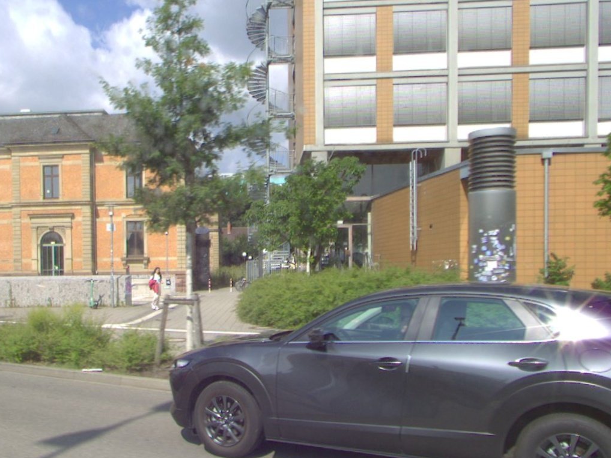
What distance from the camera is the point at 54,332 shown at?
9950 mm

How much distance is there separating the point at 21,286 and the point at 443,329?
24127mm

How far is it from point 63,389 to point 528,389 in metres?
6.32

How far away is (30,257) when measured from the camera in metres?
41.4

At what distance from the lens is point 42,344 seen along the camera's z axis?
9906 millimetres

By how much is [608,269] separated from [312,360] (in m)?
18.0

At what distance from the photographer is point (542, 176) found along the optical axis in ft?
66.9

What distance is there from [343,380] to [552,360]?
4.75 ft

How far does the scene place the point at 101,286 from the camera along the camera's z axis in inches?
952

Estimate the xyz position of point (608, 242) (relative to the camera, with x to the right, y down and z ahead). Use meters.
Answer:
(9.30, 0.48, 20.30)

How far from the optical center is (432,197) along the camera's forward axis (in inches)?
1001

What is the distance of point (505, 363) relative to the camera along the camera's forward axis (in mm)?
4387

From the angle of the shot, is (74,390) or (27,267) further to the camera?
(27,267)

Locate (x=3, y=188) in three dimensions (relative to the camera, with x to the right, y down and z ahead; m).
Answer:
(-22.98, -3.15, 42.42)

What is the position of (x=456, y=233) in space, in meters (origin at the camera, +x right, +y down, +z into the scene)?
(5.45, 0.20, 23.09)

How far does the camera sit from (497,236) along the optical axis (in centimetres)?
1319

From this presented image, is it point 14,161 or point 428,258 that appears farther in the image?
point 14,161

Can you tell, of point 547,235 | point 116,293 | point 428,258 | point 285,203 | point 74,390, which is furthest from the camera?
point 285,203

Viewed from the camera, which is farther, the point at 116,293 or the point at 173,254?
the point at 173,254

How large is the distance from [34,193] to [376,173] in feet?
81.1

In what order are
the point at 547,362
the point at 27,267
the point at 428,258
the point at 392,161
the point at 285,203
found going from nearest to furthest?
1. the point at 547,362
2. the point at 428,258
3. the point at 285,203
4. the point at 392,161
5. the point at 27,267

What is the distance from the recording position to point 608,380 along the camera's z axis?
4068 millimetres

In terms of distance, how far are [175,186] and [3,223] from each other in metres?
39.3
